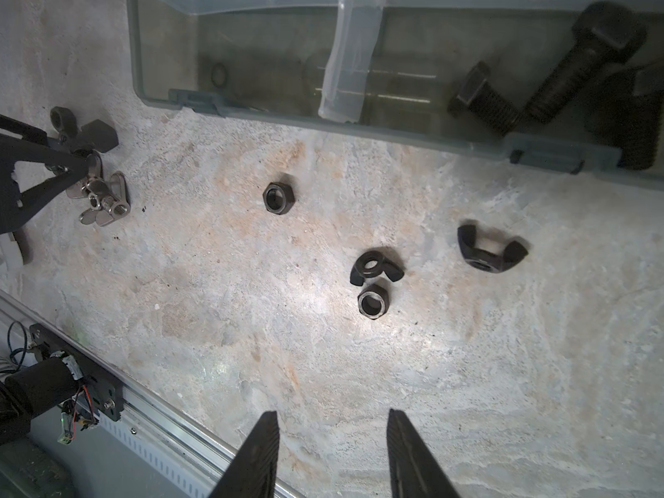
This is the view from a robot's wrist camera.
I need to move sideways to line up with the larger screw at column 609, row 32, and the move is 11.4 centimeters right.
To land the fingertips on the hex nut at column 277, row 194, translate the gripper 4.1 centimeters left, 3.7 centimeters up and 15.6 centimeters forward.
The fingertips would come level with the larger screw at column 609, row 32 after a forward move of 7.8 centimeters.
